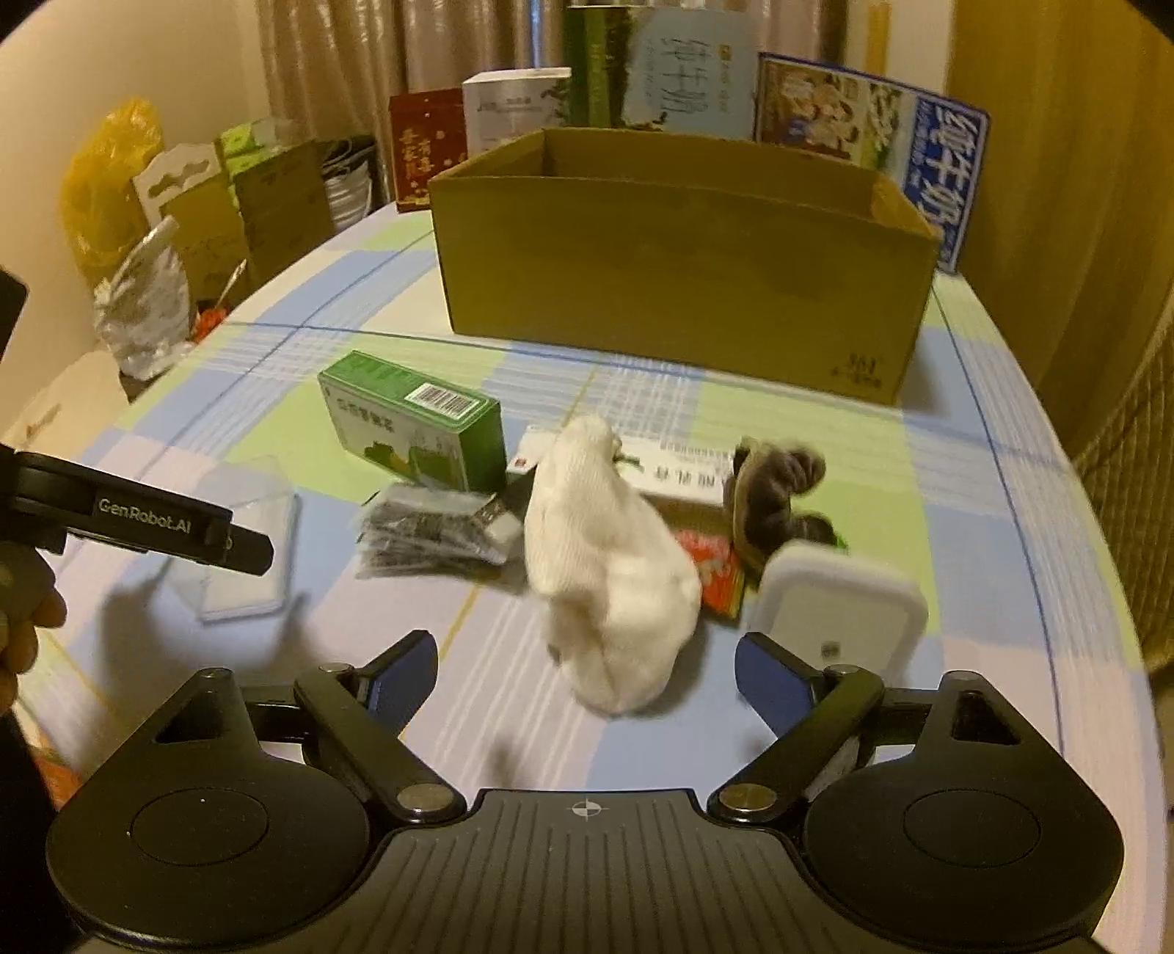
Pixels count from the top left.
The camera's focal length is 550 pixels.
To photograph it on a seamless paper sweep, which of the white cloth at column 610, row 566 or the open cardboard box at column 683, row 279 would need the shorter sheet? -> the white cloth
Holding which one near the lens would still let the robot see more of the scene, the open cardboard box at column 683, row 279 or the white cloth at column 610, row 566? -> the white cloth
